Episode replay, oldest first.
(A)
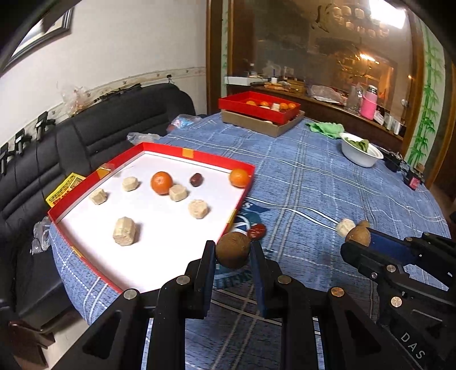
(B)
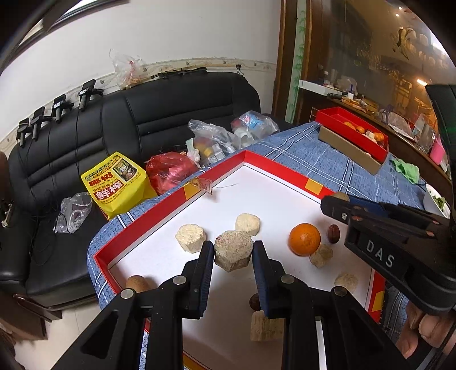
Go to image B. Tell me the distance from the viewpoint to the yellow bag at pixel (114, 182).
Estimated at 59.0 centimetres.

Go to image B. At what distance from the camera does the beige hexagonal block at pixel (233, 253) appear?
11.2 centimetres, roughly.

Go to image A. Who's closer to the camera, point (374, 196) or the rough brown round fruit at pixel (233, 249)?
The rough brown round fruit at pixel (233, 249) is nearer the lens.

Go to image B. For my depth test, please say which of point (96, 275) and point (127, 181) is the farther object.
Point (127, 181).

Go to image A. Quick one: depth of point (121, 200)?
It's about 24.2 centimetres away.

